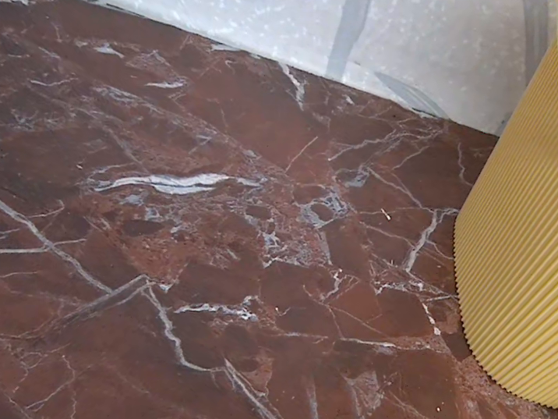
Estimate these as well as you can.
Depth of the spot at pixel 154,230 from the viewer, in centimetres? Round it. 40 centimetres
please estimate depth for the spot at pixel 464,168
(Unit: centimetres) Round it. 52 centimetres
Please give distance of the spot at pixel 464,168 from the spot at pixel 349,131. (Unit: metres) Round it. 0.12 metres
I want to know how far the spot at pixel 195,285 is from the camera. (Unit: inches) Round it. 15 inches
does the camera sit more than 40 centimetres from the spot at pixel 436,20 Yes
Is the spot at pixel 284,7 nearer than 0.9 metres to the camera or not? Yes
